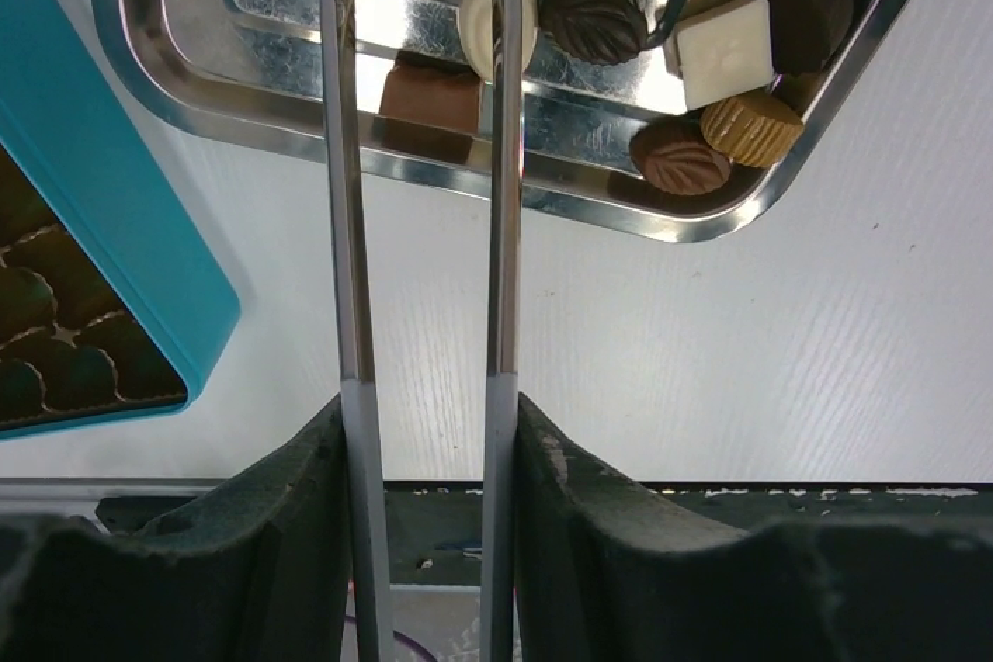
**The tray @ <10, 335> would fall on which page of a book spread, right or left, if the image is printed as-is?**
Left

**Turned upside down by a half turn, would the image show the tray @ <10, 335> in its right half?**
Yes

